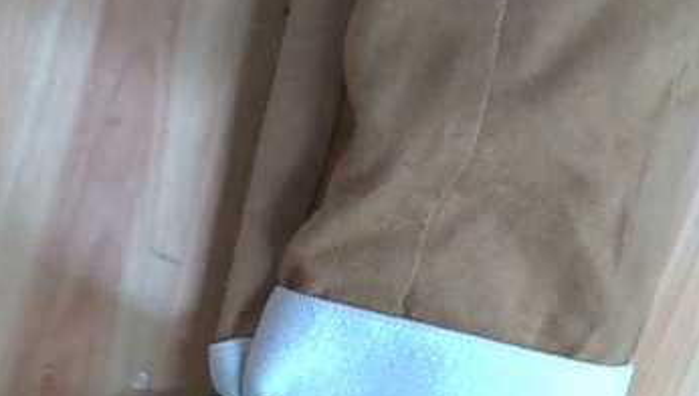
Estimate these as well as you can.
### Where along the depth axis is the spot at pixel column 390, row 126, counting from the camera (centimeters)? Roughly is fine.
13 cm

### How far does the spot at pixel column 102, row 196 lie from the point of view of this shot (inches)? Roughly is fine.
5 in

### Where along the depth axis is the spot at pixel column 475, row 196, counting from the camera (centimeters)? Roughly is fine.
14 cm

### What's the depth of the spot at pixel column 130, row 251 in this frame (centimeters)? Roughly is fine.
14 cm

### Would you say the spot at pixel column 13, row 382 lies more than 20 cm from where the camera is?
No

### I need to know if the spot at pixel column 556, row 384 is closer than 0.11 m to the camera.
No

